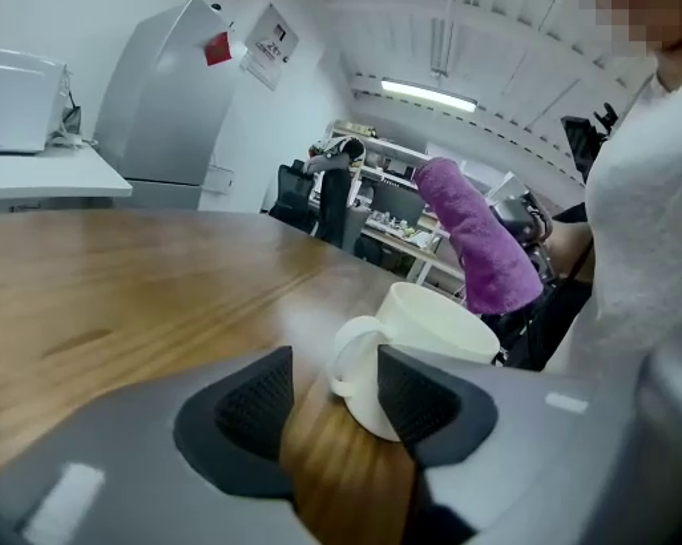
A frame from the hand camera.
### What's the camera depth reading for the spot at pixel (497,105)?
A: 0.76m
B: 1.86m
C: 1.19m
B: 1.86m

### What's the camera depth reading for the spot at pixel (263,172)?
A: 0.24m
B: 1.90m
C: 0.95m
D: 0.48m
B: 1.90m

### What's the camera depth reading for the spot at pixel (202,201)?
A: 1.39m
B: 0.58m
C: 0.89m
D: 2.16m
A: 1.39m

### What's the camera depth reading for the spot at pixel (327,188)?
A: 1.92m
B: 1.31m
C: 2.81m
B: 1.31m

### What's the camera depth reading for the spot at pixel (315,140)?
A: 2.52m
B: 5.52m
A: 2.52m

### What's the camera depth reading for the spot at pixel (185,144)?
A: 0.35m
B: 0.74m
B: 0.74m

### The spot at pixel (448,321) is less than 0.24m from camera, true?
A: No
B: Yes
B: Yes

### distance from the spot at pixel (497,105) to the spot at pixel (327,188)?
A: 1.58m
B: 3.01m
B: 3.01m

